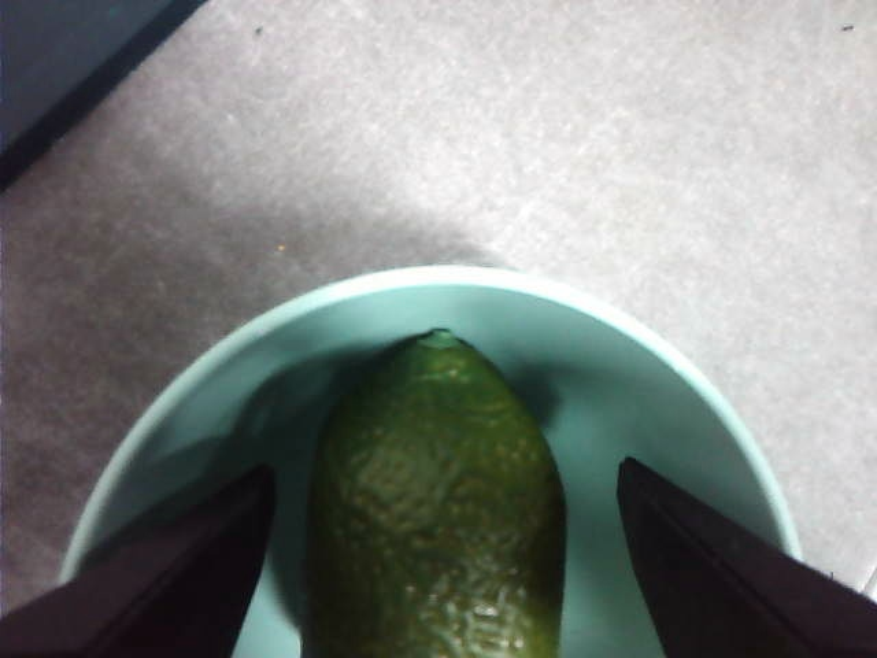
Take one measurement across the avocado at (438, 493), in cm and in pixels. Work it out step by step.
Real size ~ 4.6 cm
Opposite edges: (310, 493), (562, 493)
Size in pixels = 562 - 310 = 252 px
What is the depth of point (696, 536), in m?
0.090
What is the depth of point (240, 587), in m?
0.107
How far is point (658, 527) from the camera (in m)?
0.102
